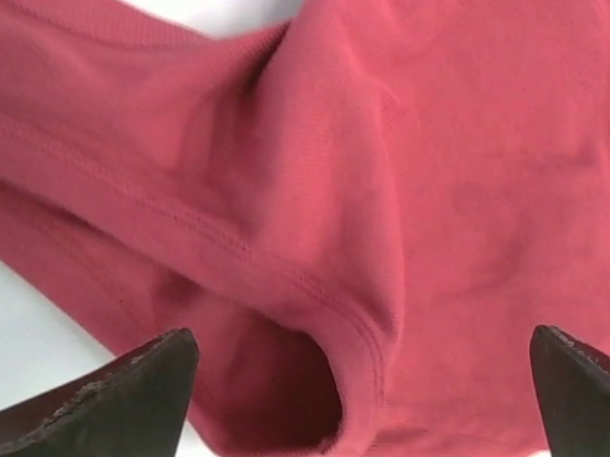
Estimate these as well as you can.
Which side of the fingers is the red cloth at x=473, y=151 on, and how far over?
right by 5.1 centimeters
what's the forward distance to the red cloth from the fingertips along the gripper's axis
13.1 centimeters
